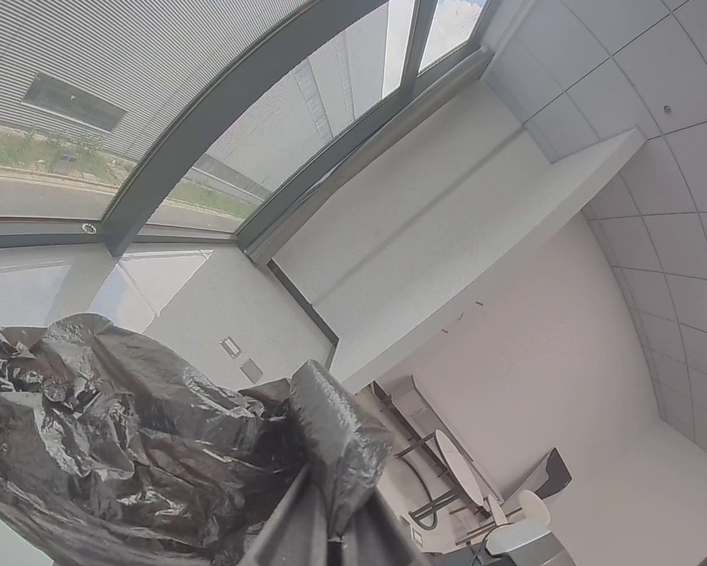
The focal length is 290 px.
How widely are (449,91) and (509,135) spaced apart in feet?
2.671

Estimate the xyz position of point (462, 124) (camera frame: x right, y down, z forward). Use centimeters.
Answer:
(110.1, -158.9, 268.8)

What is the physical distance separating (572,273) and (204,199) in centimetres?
336.9

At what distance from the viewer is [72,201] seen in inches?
32.89

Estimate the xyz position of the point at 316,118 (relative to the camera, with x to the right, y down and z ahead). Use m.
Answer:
(-0.237, -1.137, 1.872)

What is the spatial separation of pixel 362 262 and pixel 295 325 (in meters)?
0.916

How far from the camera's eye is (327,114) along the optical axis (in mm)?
1928

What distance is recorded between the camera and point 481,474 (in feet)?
9.214

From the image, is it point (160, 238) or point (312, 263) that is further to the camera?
point (312, 263)

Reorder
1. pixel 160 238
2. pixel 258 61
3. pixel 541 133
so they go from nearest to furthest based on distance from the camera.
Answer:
pixel 258 61 → pixel 160 238 → pixel 541 133

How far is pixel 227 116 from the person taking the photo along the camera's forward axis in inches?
39.59

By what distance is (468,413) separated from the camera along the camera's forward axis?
279.0cm

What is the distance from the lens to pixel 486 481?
282.3cm

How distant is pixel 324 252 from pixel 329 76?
162.4cm

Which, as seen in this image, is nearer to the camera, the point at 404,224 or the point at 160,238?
the point at 160,238

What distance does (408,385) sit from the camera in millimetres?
2773

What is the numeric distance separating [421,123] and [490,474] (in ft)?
12.713

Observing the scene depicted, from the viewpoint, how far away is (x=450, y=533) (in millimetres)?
1930

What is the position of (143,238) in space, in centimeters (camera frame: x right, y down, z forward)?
(-109.7, -26.0, 131.1)

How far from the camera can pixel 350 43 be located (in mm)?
1342

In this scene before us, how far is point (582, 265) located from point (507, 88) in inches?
75.73

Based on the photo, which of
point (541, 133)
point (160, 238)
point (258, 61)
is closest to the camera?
point (258, 61)

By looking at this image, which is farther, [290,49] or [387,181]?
[387,181]
